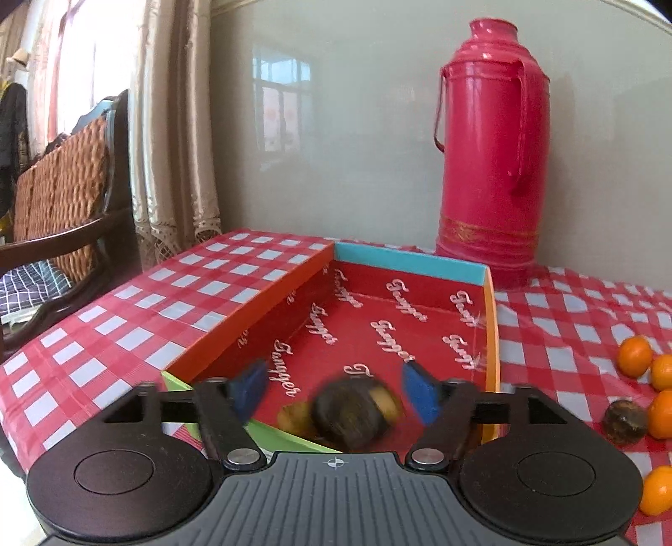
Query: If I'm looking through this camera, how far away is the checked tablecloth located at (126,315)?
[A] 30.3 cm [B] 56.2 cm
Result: [A]
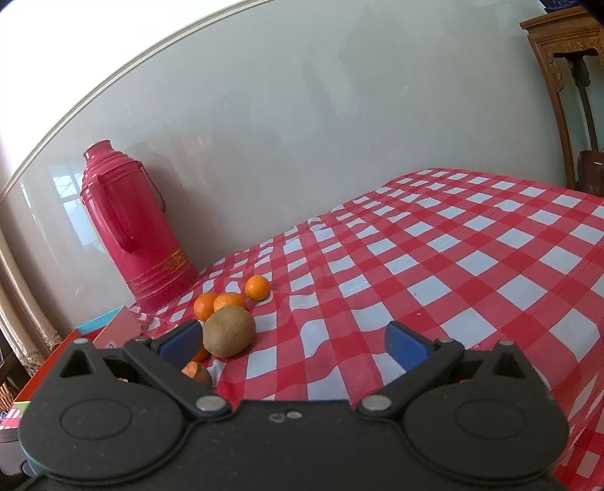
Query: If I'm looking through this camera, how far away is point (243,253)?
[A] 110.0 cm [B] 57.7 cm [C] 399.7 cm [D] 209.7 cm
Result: [B]
